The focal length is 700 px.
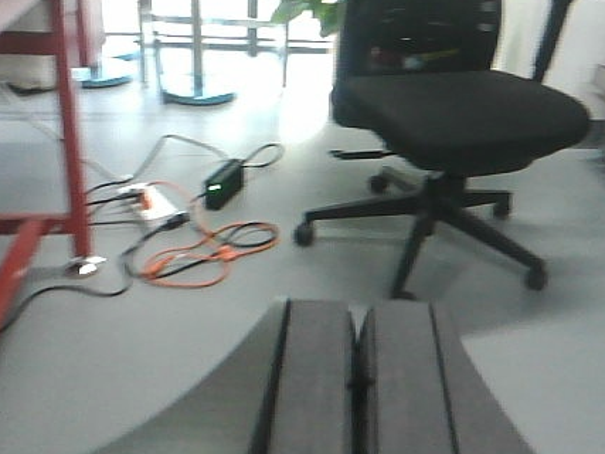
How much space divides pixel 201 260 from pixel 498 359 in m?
0.76

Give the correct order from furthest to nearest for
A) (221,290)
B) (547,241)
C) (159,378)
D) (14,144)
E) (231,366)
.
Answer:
(14,144), (547,241), (221,290), (159,378), (231,366)

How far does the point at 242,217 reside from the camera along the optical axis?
6.547ft

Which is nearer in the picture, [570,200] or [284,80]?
[570,200]

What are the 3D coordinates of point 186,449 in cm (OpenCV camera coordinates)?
(-1.3, 2.4, 7.9)

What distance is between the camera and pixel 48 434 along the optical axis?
1.25 meters

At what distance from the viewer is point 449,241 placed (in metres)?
1.95

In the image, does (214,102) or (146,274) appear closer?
(146,274)

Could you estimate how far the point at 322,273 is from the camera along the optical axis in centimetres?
176.4

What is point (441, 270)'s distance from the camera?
5.944ft

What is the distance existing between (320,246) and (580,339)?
2.255 ft

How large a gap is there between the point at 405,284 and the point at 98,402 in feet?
2.52

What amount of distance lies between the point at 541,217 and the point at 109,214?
127.0 centimetres

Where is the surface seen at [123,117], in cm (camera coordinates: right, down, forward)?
(-66.9, -41.6, 267.5)

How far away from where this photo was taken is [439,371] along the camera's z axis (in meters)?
0.10

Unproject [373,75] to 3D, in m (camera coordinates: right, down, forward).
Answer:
(0.176, -0.375, 1.717)

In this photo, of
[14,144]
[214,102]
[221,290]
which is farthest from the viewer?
[214,102]

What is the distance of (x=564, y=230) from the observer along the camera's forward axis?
80.95 inches

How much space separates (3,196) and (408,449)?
6.997ft

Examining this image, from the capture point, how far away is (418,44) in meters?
1.84

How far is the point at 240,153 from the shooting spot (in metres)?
2.42

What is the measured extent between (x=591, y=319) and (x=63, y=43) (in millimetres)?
1317

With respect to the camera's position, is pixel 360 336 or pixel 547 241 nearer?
pixel 360 336
